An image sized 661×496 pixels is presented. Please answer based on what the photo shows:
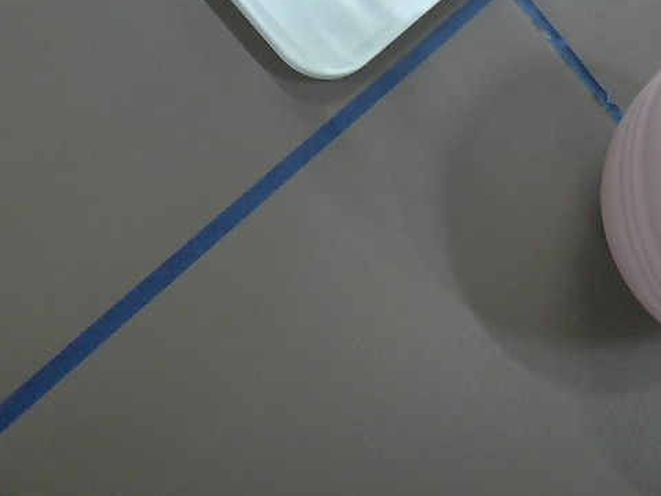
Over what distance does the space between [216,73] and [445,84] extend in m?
0.134

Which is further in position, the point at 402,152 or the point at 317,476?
the point at 402,152

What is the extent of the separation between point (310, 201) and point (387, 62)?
3.77 inches

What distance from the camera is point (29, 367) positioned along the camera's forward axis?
0.946 feet

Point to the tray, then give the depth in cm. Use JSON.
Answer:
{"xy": [294, 28], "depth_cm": 34.7}

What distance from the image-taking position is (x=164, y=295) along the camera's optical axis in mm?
310

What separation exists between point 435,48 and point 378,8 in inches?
1.64

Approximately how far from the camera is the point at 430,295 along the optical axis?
0.353m

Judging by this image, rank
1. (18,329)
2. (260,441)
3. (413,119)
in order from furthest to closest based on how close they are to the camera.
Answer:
(413,119), (260,441), (18,329)

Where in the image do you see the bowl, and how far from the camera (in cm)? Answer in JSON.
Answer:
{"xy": [650, 229], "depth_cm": 31.7}

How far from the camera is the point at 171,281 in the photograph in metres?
0.312

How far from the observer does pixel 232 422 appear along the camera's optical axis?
0.312 m

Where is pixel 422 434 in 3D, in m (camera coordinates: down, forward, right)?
(0.098, 0.341, 0.048)

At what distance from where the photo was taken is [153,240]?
1.024 ft

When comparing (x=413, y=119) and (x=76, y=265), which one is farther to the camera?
(x=413, y=119)

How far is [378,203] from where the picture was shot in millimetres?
351

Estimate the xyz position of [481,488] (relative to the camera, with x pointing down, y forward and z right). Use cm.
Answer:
(12.9, 34.8, 8.1)

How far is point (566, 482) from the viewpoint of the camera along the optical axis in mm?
364

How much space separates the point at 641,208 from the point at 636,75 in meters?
0.145
